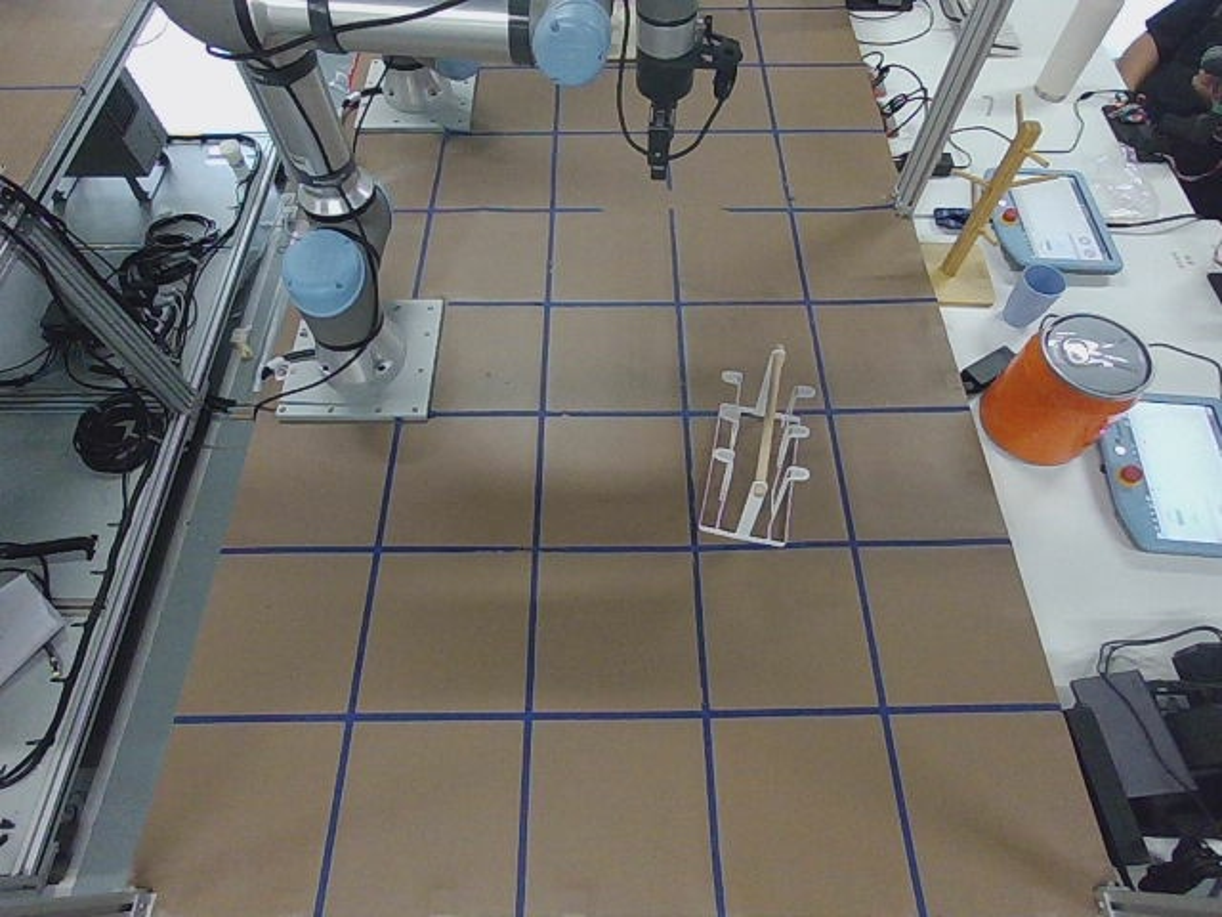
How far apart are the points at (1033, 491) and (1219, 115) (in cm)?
107.1
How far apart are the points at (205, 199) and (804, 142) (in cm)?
202.4
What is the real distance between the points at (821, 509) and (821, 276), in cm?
49.2
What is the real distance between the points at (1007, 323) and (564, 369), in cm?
86.7
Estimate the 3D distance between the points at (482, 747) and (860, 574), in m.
0.59
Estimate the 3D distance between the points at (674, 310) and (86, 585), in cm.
157.7
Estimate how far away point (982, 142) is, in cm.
163.1
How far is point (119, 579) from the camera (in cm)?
172.2
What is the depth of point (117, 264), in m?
2.22
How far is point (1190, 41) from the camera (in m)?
1.82
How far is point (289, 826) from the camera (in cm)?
88.2
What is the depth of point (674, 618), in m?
1.01
